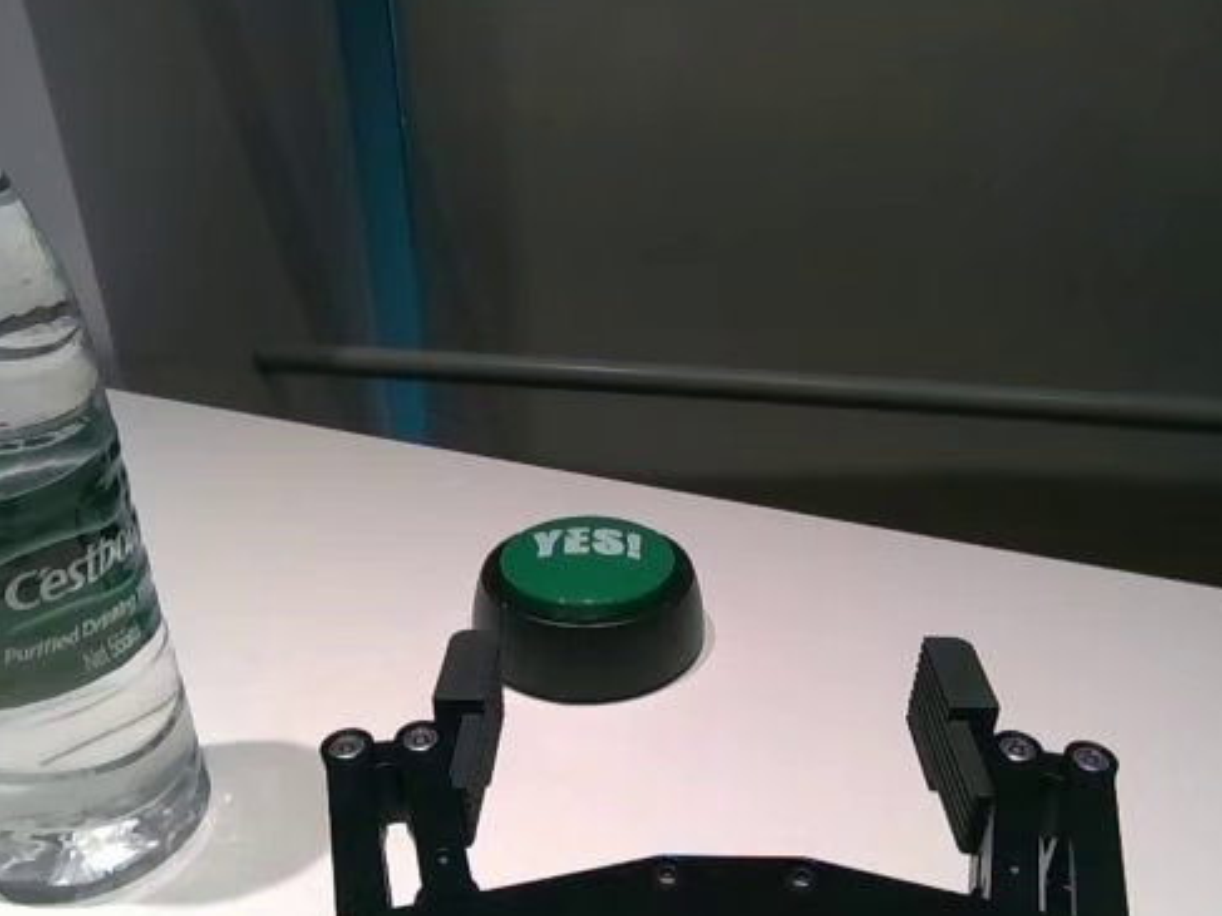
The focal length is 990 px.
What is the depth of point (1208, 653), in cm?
36.1
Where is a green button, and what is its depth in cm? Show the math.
Location: (578, 568)
Edges: (503, 569), (673, 569)
Size in pixels = 673 − 503 = 170 px
Real size ≈ 6.1 cm
Distance from the camera = focal length × real size / size in pixels = 990 × 6.1 / 170 = 35.5 cm
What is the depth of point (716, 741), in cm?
32.6
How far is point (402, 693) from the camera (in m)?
0.350
